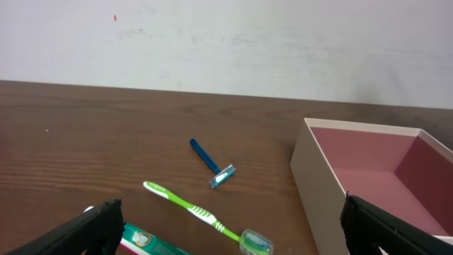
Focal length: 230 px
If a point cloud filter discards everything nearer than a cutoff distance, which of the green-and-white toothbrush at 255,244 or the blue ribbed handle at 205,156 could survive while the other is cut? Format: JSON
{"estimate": "the blue ribbed handle"}
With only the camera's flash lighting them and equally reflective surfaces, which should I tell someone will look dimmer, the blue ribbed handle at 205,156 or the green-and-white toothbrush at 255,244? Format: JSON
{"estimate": "the blue ribbed handle"}
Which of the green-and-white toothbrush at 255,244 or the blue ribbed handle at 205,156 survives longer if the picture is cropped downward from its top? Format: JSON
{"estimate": "the green-and-white toothbrush"}
